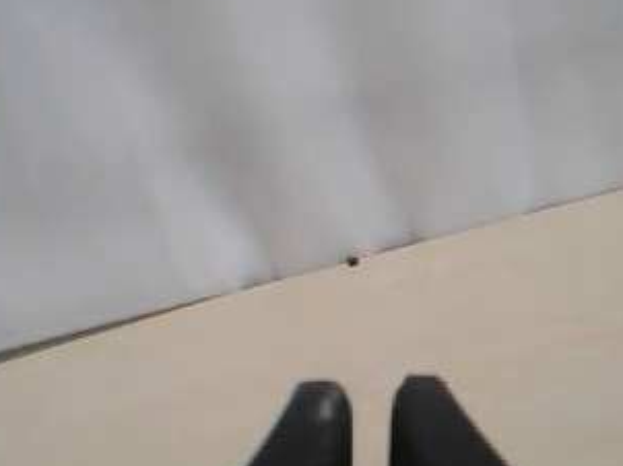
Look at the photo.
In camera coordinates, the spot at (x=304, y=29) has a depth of 66.2 centimetres.
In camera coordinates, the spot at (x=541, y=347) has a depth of 57.1 centimetres.
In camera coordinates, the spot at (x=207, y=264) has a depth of 73.3 centimetres.
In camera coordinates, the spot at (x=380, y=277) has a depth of 70.4 centimetres.
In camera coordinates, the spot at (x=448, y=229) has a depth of 73.4 centimetres.
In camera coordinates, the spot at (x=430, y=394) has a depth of 11.3 centimetres.
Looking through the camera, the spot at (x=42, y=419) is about 64.6 centimetres away.
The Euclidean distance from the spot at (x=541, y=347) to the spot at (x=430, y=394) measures 47.5 centimetres.
